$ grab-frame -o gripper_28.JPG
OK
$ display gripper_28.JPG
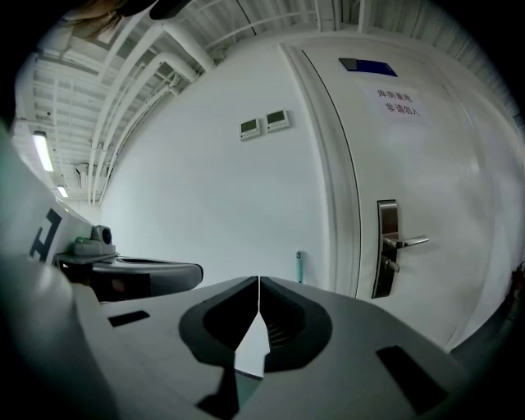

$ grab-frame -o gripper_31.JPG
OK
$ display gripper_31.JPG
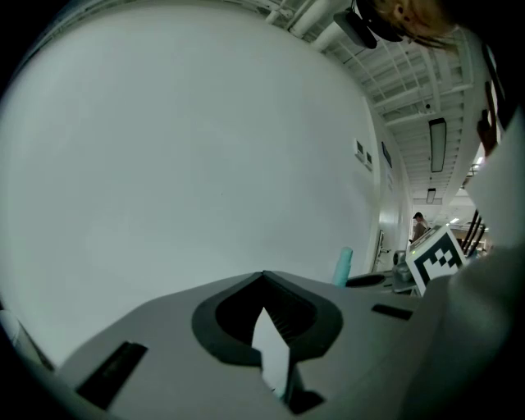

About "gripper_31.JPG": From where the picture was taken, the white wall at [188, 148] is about 20.3 cm away.
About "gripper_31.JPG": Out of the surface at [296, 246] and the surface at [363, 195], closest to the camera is the surface at [296, 246].
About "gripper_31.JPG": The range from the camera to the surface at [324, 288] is 7.2 cm.
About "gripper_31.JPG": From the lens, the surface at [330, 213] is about 37.4 cm away.
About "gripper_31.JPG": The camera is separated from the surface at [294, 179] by 30.8 cm.
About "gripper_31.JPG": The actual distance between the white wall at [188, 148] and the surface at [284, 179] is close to 22.1 cm.
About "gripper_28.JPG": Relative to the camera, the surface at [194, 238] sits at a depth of 57.0 cm.
